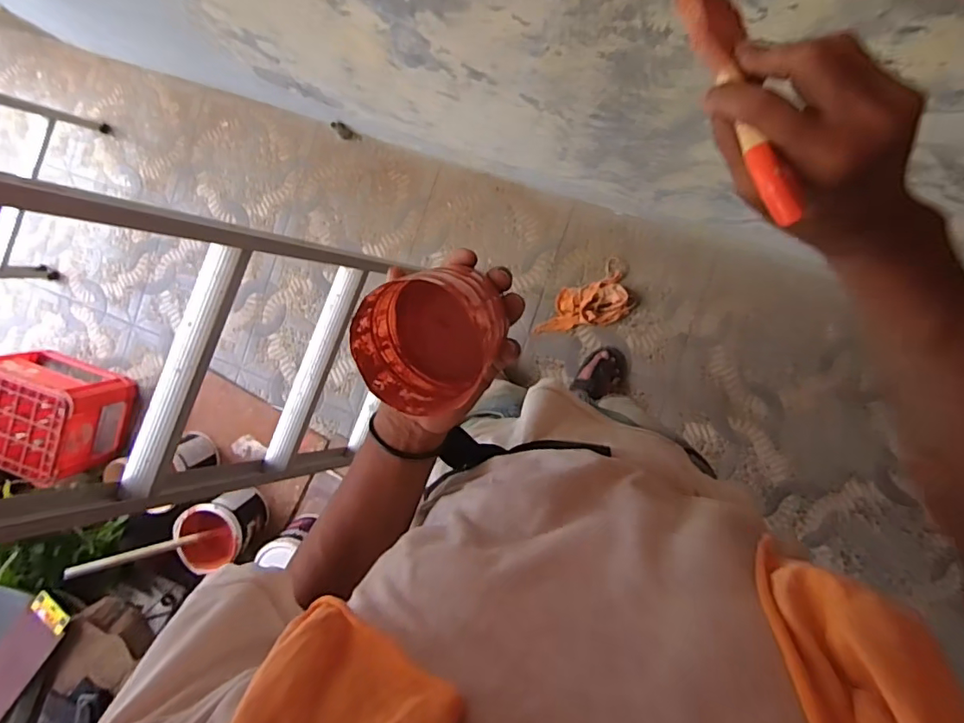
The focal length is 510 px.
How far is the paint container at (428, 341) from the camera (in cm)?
34.9
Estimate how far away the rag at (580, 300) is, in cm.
141.8
